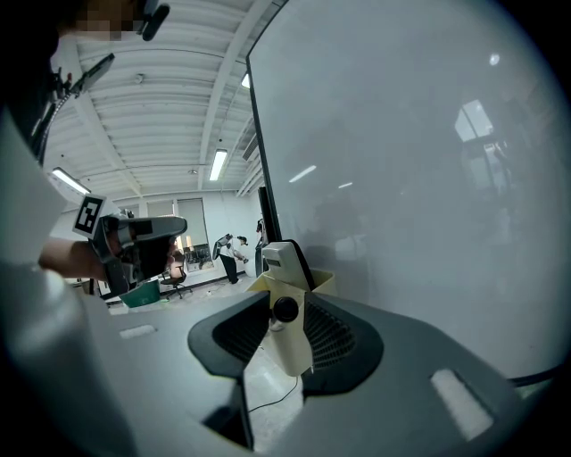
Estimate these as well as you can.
the round black cap depth (from camera): 9 cm.
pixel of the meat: Not found.
camera depth of the spot at pixel [343, 110]: 13 cm.
distance between the spot at pixel [236, 174] and the spot at pixel [188, 119]: 209 cm.
